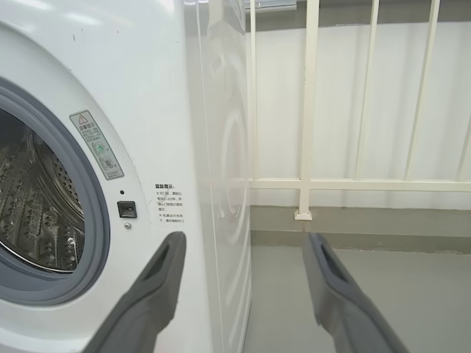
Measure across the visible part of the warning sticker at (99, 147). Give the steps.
Actual size ≈ 8.6 cm
Opposite edges: (78, 112), (117, 177)
Size in the image = √((117 - 78)² + (177 - 112)²) = 76 px
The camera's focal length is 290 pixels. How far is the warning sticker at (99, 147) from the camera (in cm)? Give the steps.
Distance from the camera = focal length × actual size / size in the image = 290 × 8.6 / 76 = 32.8 cm
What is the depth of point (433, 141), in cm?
120.8
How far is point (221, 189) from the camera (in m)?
0.445
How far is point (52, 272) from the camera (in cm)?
55.8
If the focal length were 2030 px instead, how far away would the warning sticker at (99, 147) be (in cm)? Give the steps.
Distance from the camera = focal length × actual size / size in the image = 2030 × 8.6 / 76 = 229.7 cm
